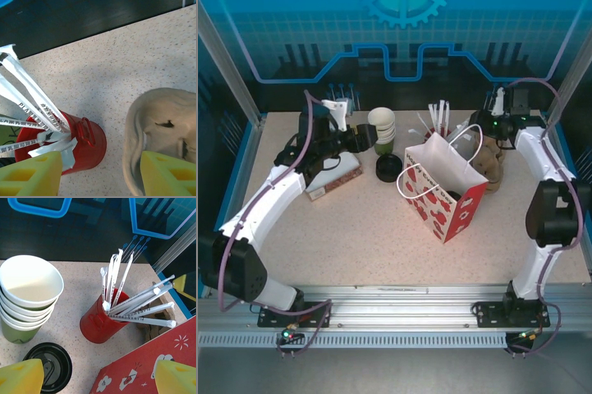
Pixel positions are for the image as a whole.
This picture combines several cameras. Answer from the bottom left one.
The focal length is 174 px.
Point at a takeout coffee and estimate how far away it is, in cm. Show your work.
Location: (48, 369)
Endpoints: (40, 343), (59, 390)
Apparent size = √((59 − 40)² + (390 − 343)²) = 51 px
Real size ≈ 8.9 cm
Depth = focal length × real size ÷ apparent size = 174 × 8.9 ÷ 51 = 30.4 cm
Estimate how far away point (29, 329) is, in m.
0.279
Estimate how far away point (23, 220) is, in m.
0.391
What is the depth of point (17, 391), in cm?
6.6
